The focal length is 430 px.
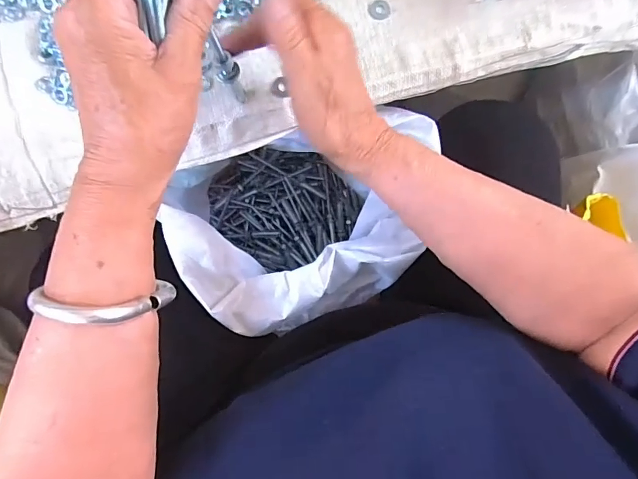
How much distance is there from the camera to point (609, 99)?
0.576 m

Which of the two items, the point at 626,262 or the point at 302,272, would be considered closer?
the point at 626,262

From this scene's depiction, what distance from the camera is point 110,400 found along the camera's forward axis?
9.22 inches

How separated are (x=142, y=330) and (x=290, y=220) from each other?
46.7cm

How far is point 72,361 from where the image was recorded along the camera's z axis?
224 mm

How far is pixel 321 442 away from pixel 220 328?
0.191 m

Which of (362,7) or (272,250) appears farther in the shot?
(272,250)

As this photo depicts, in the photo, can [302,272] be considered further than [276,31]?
Yes

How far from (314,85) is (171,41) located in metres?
0.085

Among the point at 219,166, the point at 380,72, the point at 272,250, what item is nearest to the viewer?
the point at 380,72

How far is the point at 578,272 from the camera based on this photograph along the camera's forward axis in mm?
268

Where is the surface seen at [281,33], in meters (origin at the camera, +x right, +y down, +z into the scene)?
(-0.023, -0.124, 0.255)

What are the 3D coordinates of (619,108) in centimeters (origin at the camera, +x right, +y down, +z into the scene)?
(41.0, -17.9, 58.1)

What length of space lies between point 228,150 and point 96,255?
0.607 feet

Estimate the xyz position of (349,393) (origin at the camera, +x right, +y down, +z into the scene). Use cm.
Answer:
(2.0, 9.8, 27.5)

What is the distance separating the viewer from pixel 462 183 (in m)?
0.286

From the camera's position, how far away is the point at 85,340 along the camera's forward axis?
22.7 centimetres

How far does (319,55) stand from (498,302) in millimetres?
208

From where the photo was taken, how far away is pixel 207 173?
23.07 inches

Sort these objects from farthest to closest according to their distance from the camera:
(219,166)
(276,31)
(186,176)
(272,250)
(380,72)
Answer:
(272,250), (219,166), (186,176), (380,72), (276,31)

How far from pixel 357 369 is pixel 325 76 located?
0.630ft

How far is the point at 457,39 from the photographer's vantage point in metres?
0.388

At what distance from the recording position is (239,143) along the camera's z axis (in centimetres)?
38.2
